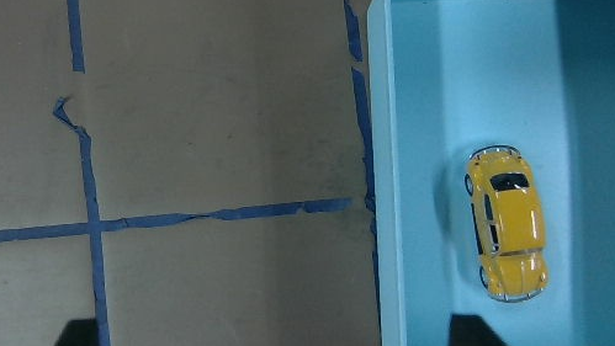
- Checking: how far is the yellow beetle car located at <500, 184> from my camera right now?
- 43.8 centimetres
